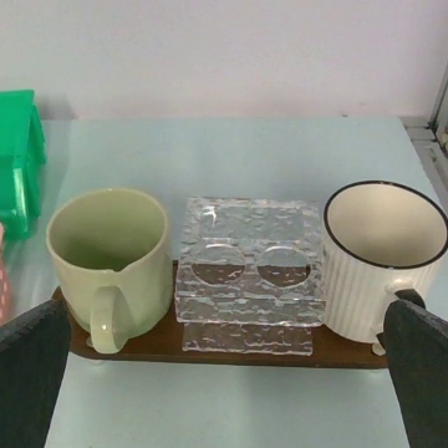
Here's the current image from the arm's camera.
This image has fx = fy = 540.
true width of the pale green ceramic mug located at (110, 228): 8 centimeters.
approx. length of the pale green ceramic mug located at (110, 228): 11 centimeters.
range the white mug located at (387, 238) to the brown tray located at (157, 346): 20 centimeters.
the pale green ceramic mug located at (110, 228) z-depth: 42 centimeters.
